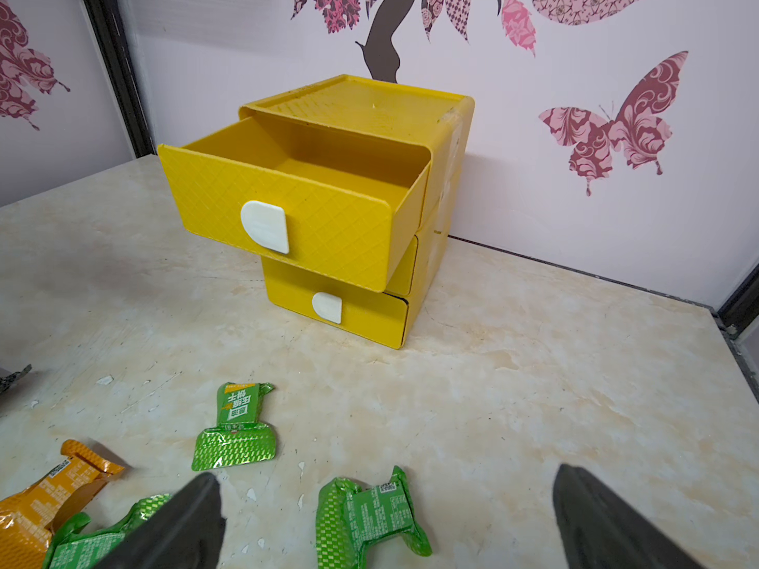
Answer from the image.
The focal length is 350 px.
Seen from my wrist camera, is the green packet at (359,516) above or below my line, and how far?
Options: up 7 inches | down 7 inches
down 7 inches

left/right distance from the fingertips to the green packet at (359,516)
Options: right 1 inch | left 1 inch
left 1 inch

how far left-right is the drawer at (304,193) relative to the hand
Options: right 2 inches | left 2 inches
left 2 inches

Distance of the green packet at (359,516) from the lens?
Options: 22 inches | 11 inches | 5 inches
11 inches

